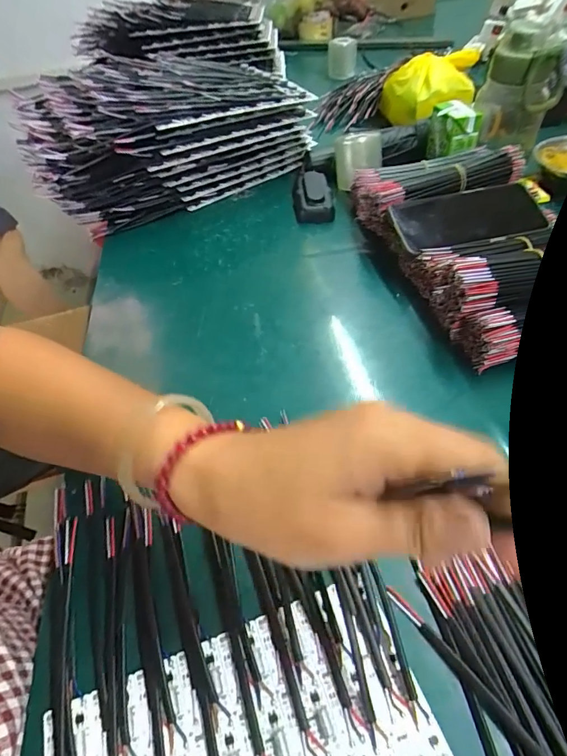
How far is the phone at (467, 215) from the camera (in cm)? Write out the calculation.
Edge pixels: (396, 231), (537, 204)
Physical size parallel to the image plane ≈ 15.5 cm
Size in the image = √((537 − 396)² + (231 − 204)²) = 144 px
Focal length ≈ 430 px
Depth = focal length × physical size / size in the image = 430 × 15.5 / 144 = 46.3 cm
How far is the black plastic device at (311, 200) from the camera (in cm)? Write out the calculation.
Edge pixels: (313, 170), (313, 224)
Physical size parallel to the image plane ≈ 7.6 cm
Size in the image = 224 − 170 = 54 px
Depth = focal length × physical size / size in the image = 430 × 7.6 / 54 = 60.5 cm
